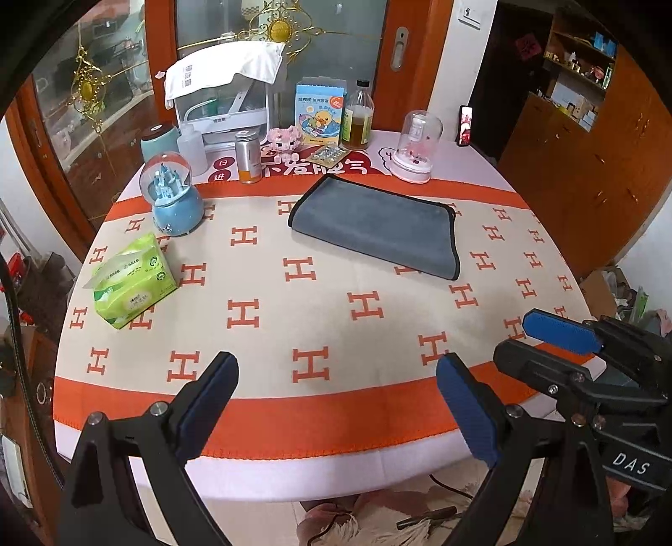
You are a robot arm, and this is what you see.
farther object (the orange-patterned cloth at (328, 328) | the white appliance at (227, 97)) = the white appliance
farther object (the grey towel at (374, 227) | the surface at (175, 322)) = the grey towel at (374, 227)
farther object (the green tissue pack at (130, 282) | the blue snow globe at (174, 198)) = the blue snow globe
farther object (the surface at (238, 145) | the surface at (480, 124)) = the surface at (480, 124)
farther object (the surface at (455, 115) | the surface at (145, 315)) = the surface at (455, 115)
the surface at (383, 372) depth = 32 cm
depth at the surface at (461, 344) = 35 cm
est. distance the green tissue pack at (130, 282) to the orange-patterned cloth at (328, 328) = 30 cm
